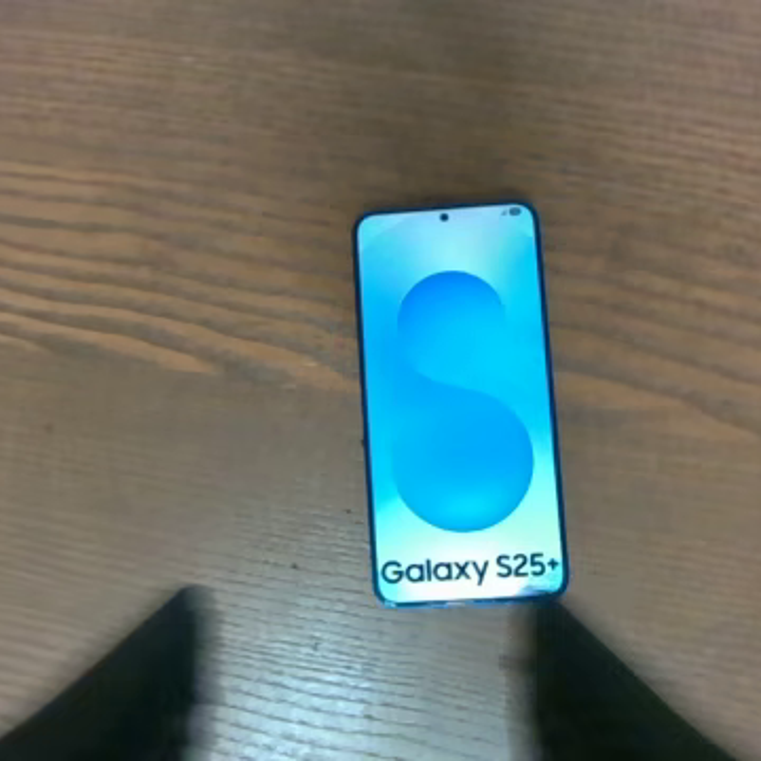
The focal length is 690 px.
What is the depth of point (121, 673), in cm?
6.9
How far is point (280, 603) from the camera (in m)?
0.278
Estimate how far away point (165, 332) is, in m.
0.291
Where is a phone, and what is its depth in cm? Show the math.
Position in the image: (451, 303)
Edge pixels: (446, 208), (472, 601)
Span in pixels = sqrt((472 - 446)**2 + (601 - 208)**2) = 394 px
Actual span ~ 15.7 cm
Depth = focal length * actual span / span in pixels = 690 * 15.7 / 394 = 27.5 cm
